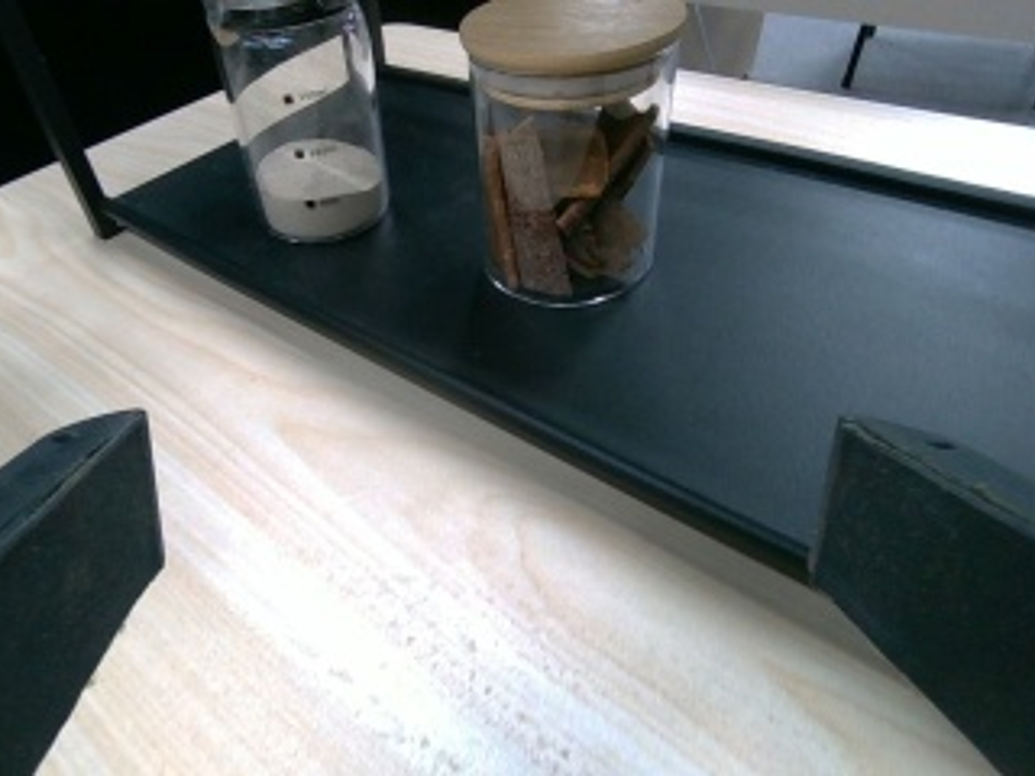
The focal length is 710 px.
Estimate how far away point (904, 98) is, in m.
1.769
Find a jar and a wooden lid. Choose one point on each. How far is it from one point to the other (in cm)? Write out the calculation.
Jar: pixel (570, 56), depth: about 19.1 cm
Wooden lid: pixel (525, 37), depth: about 20.5 cm
Difference across the image: about 1.6 cm
Depth difference = 20.5 - 19.1 = 1.4 cm
Straight-line distance = sqrt(difference across the image^2 + depth difference^2) = sqrt(1.6^2 + 1.4^2) = 2.1 cm
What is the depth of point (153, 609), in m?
0.189
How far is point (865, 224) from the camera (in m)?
0.268
